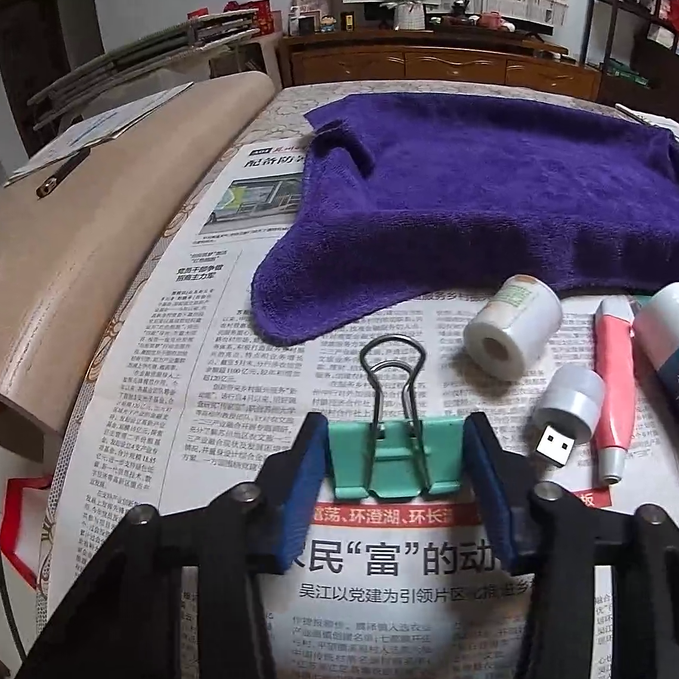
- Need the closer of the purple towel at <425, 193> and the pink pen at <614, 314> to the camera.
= pink pen
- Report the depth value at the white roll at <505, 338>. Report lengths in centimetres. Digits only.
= 12.4
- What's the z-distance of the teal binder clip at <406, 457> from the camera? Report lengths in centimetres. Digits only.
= 10.9
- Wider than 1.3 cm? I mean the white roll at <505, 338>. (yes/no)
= Yes
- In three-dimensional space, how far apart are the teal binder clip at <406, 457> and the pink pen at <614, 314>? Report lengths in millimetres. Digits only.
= 116
